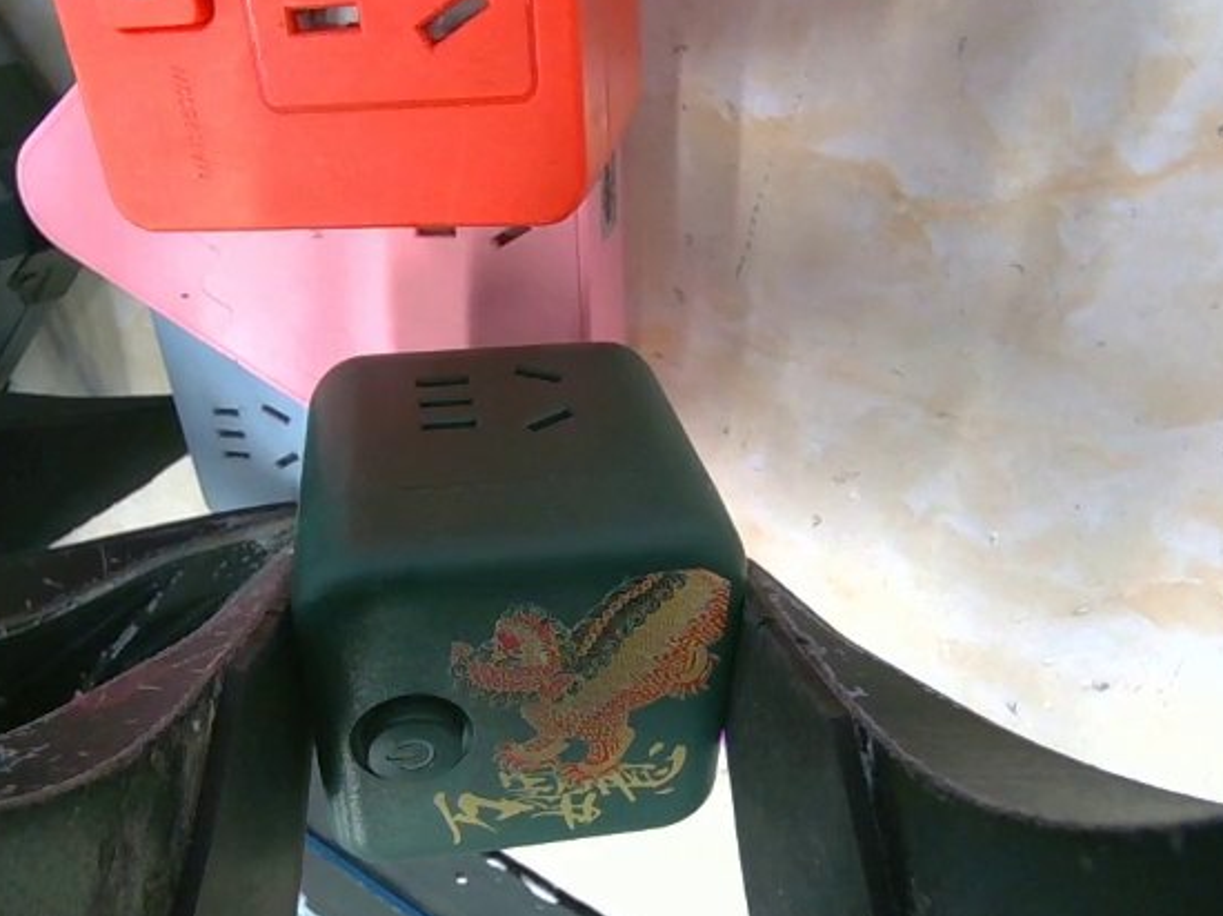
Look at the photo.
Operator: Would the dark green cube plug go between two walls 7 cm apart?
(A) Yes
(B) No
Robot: (A) Yes
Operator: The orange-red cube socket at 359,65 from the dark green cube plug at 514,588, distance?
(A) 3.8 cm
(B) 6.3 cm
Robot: (B) 6.3 cm
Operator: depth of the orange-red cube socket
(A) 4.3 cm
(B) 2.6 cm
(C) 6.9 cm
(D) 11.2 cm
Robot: (D) 11.2 cm
